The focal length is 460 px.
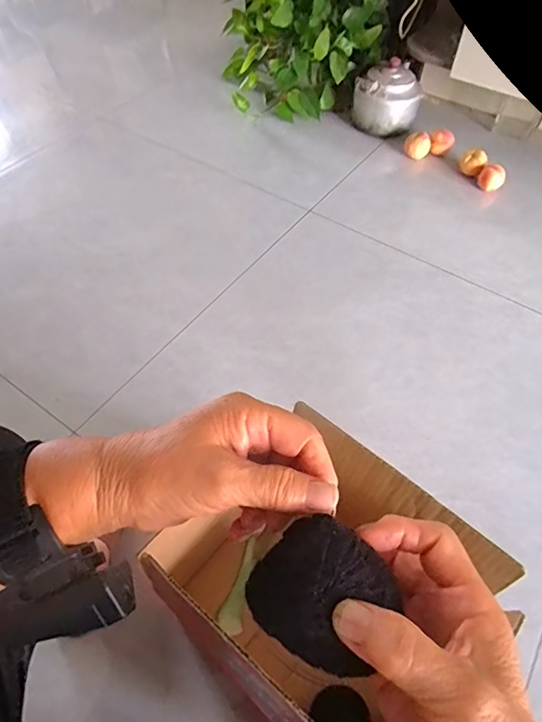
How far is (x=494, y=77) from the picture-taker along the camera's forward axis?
4.005 feet

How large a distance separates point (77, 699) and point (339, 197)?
1194 mm

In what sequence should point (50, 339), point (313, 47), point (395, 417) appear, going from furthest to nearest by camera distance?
point (313, 47)
point (50, 339)
point (395, 417)

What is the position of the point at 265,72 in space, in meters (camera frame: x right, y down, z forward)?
(-0.017, -0.932, 1.502)

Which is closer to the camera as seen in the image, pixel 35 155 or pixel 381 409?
pixel 381 409

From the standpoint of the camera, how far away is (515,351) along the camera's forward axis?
95.3cm

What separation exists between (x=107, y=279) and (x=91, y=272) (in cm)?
4.7

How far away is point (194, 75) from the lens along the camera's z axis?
5.349ft

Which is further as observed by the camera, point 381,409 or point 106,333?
point 106,333

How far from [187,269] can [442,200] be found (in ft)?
2.416

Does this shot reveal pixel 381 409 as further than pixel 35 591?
Yes

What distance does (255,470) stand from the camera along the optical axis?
0.236 meters

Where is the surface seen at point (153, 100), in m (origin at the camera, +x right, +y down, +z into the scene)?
(-0.401, -0.889, 1.586)

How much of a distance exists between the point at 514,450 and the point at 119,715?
0.755 m

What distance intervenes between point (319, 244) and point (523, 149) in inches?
32.71

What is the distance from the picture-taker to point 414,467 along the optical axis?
2.683 ft

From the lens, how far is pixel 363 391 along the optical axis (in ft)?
2.976

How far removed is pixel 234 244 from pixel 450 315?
0.538 meters

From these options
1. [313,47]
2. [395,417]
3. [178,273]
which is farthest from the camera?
[313,47]

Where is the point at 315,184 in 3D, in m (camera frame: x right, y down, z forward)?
(0.137, -0.548, 1.443)

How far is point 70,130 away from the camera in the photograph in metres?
1.473

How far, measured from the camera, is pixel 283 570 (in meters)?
0.223

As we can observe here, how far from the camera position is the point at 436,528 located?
0.797 ft
